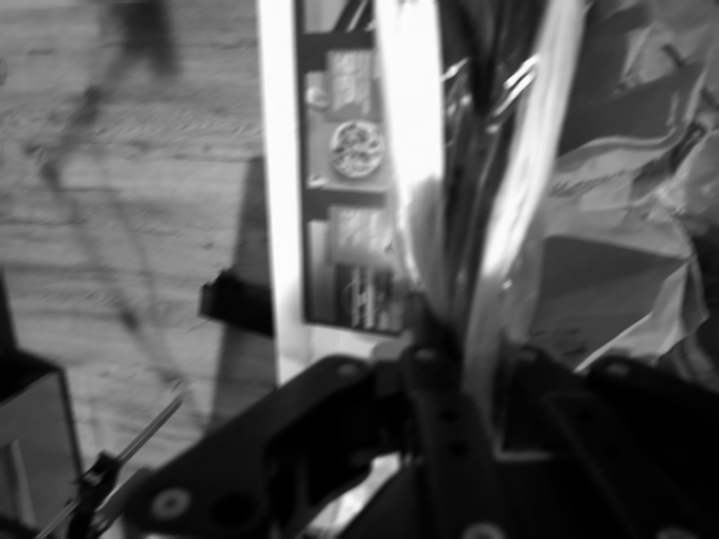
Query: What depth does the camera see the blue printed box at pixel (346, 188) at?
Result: About 24.0 cm.
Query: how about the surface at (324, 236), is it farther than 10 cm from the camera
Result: Yes.
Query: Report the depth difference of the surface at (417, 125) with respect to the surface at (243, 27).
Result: About -90.9 cm.
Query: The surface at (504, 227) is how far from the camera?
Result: About 12.9 cm.
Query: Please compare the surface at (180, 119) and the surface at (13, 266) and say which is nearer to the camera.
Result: The surface at (180, 119).
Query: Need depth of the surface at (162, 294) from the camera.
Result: About 127.6 cm.
